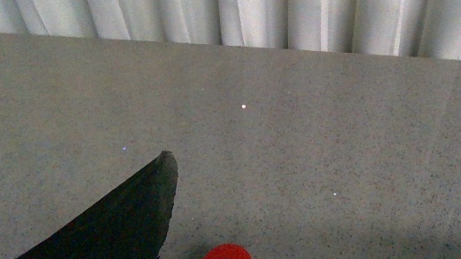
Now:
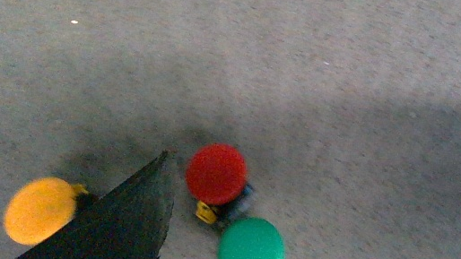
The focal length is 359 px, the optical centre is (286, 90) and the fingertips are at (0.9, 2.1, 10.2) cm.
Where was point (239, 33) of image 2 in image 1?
[258, 164]
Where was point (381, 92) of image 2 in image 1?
[386, 222]
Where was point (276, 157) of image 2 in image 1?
out of view
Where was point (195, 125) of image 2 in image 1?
[210, 241]
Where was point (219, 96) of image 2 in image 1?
[235, 217]
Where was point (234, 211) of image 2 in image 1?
out of view
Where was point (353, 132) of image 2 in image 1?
[358, 258]
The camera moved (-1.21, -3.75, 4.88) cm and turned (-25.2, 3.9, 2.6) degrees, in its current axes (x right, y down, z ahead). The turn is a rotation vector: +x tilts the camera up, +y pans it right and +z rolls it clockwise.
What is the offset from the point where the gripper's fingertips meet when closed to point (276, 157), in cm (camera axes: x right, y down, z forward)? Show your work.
In image 1: out of view, so can't triangulate
Estimated depth ≈ 27.8 cm
Right of the camera = (x − centre x) × depth ÷ focal length = (276 − 286) × 27.8 ÷ 359 = -0.8 cm
Down from the camera = (y − centre y) × depth ÷ focal length = (157 − 90) × 27.8 ÷ 359 = 5.2 cm
Offset = (right, down, depth) − fingertips = (-0.8, 5.2, 27.8) − (0.9, 2.1, 10.2) = (-1.7, 3.1, 17.6) cm
Is that point where the fingertips would close? no
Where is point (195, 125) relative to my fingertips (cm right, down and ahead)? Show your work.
In image 1: (210, 241)
Lens distortion: small
Without the rotation = (210, 241) rotated by (25.2, -3.9, -2.6) degrees = (194, 80)
Shift in y = 80 − 125 = -45 px
Pixels from centre = 80 − 90 = -10 px
Depth = (focal length × move down − pixels from centre × move ahead) ÷ shift = (359 × (-3.75) − (-10) × 4.88) ÷ (-45) = (-1346.25 − (-48.8)) ÷ (-45) = -1297.45 ÷ (-45) = 28.8 cm
Right of the camera = (x − centre x) × depth ÷ focal length = (195 − 286) × 28.8 ÷ 359 = -7.3 cm
Down from the camera = (y − centre y) × depth ÷ focal length = (125 − 90) × 28.8 ÷ 359 = 2.8 cm
Offset = (right, down, depth) − fingertips = (-7.3, 2.8, 28.8) − (0.9, 2.1, 10.2) = (-8.2, 0.7, 18.6) cm
Is that point where the fingertips would close? no
